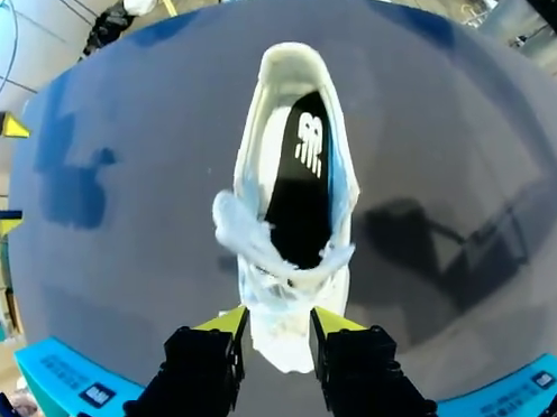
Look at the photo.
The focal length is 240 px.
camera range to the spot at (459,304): 0.217 m
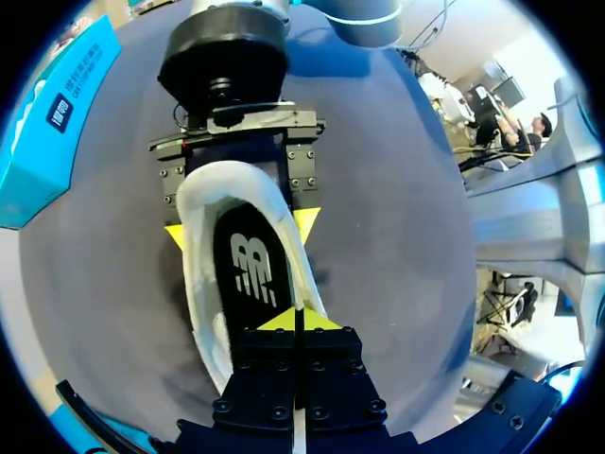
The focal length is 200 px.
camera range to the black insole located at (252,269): 0.147 m
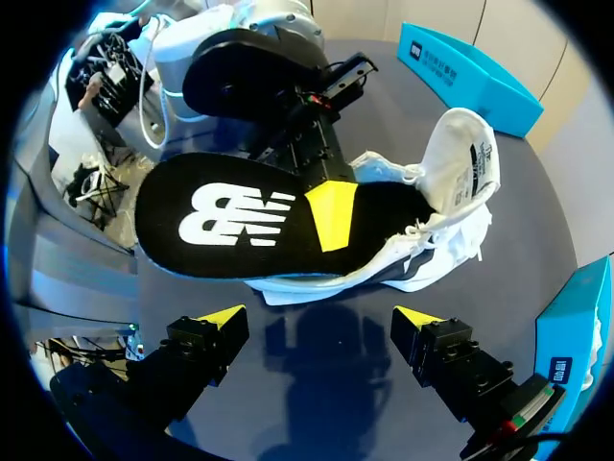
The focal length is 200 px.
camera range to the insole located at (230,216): 0.083 m
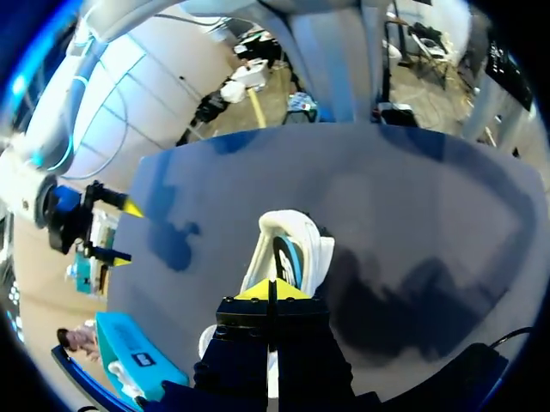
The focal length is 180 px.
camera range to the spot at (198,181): 0.438 m
